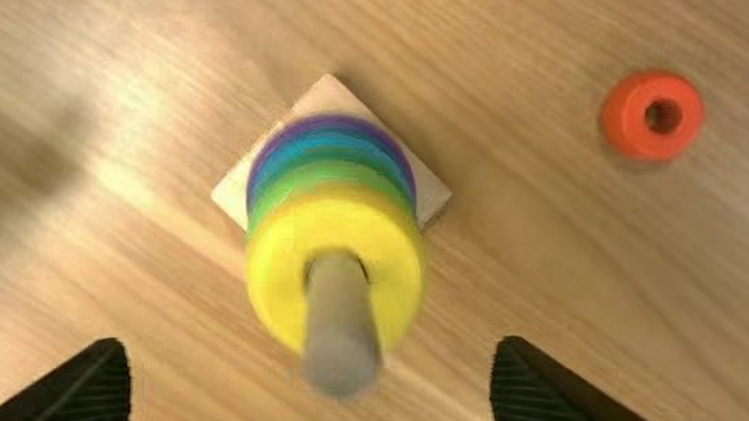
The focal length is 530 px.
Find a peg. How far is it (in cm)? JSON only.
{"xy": [340, 341], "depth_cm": 9.2}
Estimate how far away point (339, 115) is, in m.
0.237
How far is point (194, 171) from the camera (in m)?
0.275
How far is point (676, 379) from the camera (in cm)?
28.0
